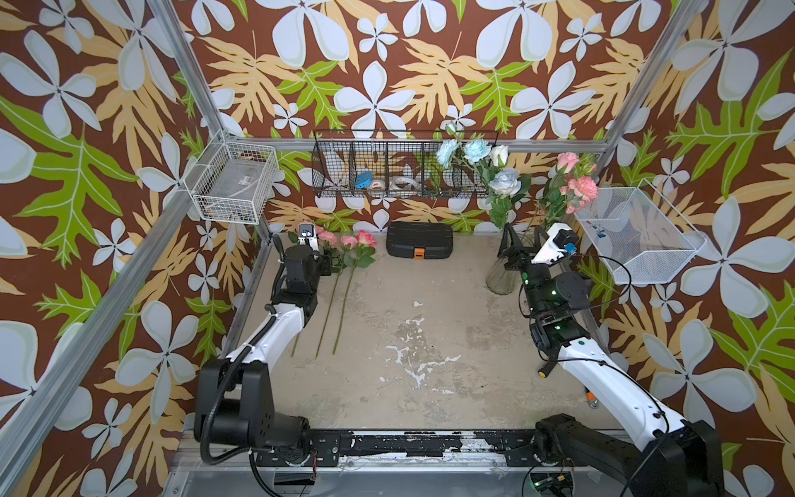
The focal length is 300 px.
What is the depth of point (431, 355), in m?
0.915
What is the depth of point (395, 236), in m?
1.153
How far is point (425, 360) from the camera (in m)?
0.909
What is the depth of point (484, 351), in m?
0.927
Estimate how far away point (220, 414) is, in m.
0.440
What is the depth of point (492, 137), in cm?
93.2
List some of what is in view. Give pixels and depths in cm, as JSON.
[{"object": "white wire basket", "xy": [232, 183], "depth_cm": 86.5}, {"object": "blue object in basket", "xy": [363, 180], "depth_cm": 96.4}, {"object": "black wire basket back", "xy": [359, 163], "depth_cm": 99.1}, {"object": "black tool case orange latch", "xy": [419, 240], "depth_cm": 115.0}, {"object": "tape roll in basket", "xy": [403, 182], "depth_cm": 99.8}, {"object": "mixed pastel flower bouquet", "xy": [504, 184], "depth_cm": 78.7}]
